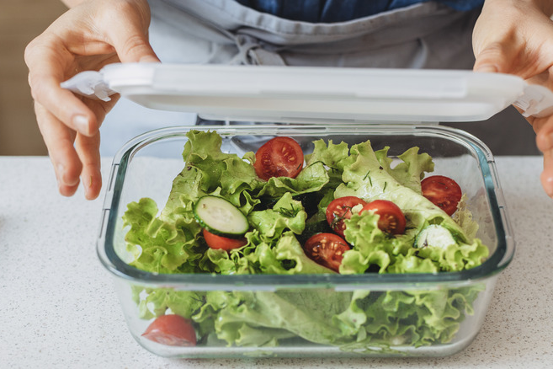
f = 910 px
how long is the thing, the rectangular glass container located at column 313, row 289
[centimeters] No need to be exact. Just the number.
22
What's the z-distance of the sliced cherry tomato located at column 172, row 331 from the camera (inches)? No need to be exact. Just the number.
19
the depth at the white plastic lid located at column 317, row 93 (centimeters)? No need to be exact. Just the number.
46
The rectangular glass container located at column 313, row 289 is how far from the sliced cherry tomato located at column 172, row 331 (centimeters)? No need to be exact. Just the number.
8
